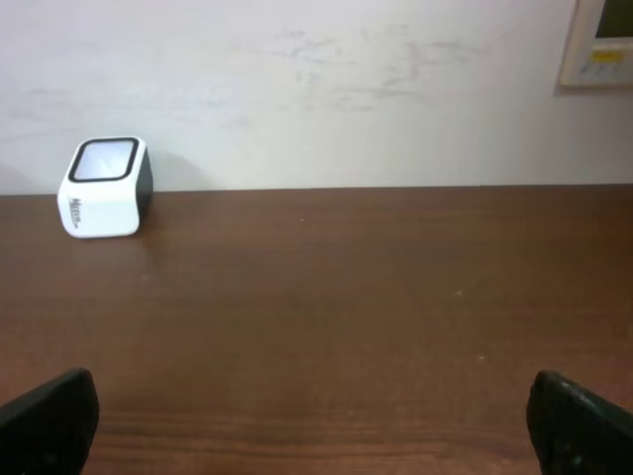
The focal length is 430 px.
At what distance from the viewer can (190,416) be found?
0.289 metres

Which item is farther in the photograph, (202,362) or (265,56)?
(265,56)

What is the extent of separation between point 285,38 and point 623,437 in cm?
54.5

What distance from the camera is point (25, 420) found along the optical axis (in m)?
0.072

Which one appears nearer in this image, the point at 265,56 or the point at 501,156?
the point at 265,56

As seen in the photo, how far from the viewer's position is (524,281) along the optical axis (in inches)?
16.62

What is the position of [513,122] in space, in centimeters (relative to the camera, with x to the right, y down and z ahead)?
(26.7, -15.7, 58.3)

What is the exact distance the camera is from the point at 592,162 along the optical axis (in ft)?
2.007

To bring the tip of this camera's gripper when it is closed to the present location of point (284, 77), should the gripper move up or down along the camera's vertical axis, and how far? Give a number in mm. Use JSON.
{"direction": "up", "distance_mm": 242}

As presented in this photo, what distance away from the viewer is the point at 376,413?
0.290 m

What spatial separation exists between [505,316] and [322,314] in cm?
16.0

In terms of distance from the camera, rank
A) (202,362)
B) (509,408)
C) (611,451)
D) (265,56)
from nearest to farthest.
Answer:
(611,451), (509,408), (202,362), (265,56)

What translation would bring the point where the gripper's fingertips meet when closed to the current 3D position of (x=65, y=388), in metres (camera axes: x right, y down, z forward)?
(-0.048, -0.004, -0.011)

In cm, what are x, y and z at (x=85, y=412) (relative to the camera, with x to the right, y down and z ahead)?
(-5.0, 3.8, 9.0)

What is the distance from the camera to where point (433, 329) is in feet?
1.192

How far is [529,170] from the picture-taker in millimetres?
619

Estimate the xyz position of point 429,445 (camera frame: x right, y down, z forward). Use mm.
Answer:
(71, 130, 269)

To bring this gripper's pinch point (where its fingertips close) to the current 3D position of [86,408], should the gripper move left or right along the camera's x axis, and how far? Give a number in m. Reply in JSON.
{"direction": "left", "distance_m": 0.048}

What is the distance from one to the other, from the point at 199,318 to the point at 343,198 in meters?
0.290

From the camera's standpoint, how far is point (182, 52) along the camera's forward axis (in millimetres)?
535

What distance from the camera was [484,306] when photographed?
1.271 feet

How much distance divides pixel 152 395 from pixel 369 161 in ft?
1.393

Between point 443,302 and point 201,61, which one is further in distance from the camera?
point 201,61

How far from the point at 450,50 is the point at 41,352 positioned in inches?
21.55

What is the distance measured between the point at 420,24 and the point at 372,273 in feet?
1.038

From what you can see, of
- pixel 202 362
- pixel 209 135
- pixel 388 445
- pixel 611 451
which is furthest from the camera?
pixel 209 135

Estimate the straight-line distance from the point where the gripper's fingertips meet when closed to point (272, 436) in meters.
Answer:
0.205
